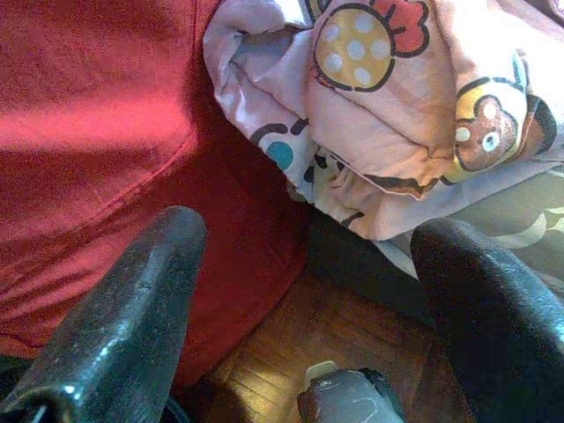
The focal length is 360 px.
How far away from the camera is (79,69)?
18.6 centimetres

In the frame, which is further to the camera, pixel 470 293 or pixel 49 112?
pixel 49 112

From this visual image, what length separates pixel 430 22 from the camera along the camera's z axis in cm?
24.3

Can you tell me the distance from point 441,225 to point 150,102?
0.740 feet

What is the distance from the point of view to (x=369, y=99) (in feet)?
0.89

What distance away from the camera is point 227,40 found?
0.30 meters

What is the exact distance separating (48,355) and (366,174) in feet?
0.84

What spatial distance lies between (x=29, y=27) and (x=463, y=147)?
239mm

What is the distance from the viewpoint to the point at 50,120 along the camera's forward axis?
7.20 inches

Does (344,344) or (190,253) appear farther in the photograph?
(344,344)

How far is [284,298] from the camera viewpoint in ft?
2.19

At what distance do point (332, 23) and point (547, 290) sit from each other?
267 mm

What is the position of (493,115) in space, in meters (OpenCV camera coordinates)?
(0.134, -0.060, 0.219)

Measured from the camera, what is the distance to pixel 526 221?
11.85 inches

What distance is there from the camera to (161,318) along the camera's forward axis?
6.8 centimetres

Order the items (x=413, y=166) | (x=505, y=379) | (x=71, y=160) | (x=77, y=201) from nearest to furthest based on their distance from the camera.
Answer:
(x=505, y=379), (x=71, y=160), (x=77, y=201), (x=413, y=166)

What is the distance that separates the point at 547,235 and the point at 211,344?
46.2 centimetres

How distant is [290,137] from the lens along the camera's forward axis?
0.31m

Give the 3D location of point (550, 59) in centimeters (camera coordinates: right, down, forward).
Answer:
(18.3, -10.3, 23.6)

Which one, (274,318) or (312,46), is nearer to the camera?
(312,46)

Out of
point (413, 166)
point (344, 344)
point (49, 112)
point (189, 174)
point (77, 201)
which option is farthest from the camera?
point (344, 344)

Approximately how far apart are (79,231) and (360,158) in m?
0.22

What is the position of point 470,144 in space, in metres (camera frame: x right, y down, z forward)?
(0.121, -0.043, 0.222)
